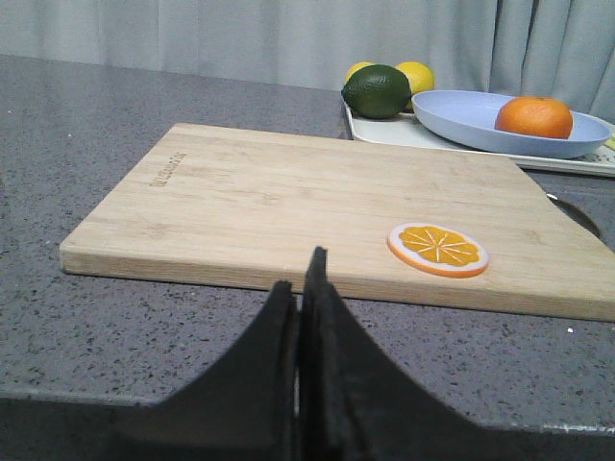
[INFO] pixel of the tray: (384, 132)
